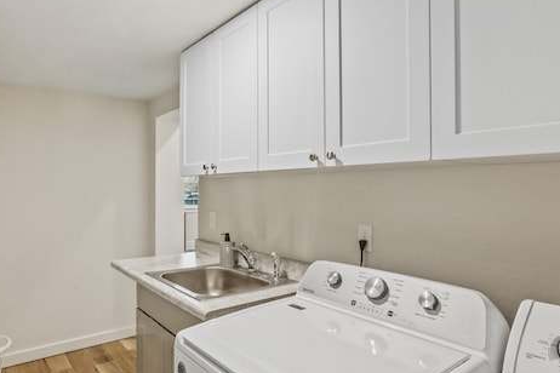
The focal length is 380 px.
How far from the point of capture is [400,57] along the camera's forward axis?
4.09 feet

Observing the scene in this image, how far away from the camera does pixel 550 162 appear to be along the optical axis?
1221 millimetres

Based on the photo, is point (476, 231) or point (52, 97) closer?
point (476, 231)

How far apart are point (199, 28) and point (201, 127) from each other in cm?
53

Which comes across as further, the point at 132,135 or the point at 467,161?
the point at 132,135

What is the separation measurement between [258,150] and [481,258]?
3.15 ft

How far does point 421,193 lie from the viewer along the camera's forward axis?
1.52 m

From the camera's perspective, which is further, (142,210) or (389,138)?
(142,210)

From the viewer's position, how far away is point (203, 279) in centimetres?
220

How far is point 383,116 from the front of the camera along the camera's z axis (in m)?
1.29

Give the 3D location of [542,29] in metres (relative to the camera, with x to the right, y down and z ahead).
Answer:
(0.61, -0.37, 0.97)

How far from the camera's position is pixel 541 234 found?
124cm

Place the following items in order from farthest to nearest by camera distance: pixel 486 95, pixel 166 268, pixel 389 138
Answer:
pixel 166 268 > pixel 389 138 > pixel 486 95

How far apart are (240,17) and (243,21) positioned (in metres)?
0.04

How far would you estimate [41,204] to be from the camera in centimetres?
302

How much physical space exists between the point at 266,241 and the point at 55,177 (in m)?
2.07

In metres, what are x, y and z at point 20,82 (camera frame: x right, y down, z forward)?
(-2.05, -0.82, 2.84)

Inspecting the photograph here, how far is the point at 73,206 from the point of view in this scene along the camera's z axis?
3.18 meters

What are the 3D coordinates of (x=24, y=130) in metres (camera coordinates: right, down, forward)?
(-2.07, -0.46, 2.92)

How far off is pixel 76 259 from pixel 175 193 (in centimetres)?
105

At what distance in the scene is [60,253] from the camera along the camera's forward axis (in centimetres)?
310

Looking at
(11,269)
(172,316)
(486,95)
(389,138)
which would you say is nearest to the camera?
(486,95)

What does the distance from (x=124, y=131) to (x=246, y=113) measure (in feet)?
6.84
